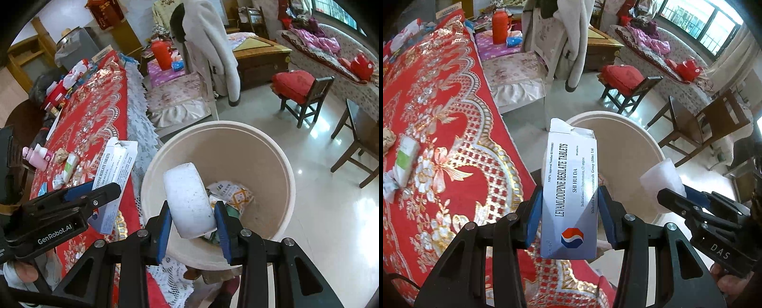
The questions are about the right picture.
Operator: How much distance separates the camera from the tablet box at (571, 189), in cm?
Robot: 11.1 centimeters
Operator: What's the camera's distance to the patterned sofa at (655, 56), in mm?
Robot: 1442 millimeters
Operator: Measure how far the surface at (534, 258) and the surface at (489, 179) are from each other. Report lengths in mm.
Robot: 102 millimeters
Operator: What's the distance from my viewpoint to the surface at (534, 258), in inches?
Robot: 4.9 inches
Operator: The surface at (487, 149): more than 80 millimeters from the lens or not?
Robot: yes
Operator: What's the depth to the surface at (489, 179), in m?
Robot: 0.150 meters
